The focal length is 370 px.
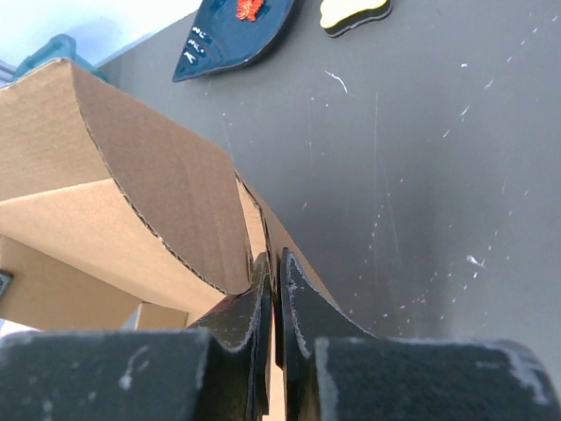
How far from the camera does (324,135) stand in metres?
0.372

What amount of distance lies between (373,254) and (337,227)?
0.143ft

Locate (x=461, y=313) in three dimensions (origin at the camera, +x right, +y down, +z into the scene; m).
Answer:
(0.134, 0.076, 0.269)

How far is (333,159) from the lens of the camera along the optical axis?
0.360 meters

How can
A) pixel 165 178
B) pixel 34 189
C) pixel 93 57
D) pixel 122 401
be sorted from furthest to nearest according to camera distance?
pixel 93 57, pixel 34 189, pixel 165 178, pixel 122 401

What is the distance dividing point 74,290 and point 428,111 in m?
0.343

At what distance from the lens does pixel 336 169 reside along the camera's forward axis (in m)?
0.357

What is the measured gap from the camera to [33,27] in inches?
25.01

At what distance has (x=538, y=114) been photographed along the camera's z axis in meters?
0.266

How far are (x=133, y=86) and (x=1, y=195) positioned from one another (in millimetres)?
443

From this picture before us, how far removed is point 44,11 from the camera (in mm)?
597

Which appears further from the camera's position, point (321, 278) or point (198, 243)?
point (321, 278)

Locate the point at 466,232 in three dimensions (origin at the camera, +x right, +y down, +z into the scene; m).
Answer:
(0.142, 0.017, 0.279)

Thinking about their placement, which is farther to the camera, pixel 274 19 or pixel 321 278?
pixel 274 19

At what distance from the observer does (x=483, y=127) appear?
0.286 m

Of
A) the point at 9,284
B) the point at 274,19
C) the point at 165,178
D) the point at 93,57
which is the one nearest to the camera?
the point at 165,178

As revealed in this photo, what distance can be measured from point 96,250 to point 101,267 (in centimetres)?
3.7

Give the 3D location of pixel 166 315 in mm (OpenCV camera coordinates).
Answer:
(-111, 103, 363)

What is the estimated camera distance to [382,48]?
0.354m

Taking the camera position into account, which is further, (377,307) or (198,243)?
(377,307)

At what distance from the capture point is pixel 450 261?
281mm

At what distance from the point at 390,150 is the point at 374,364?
1.041ft

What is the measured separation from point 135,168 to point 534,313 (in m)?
0.268
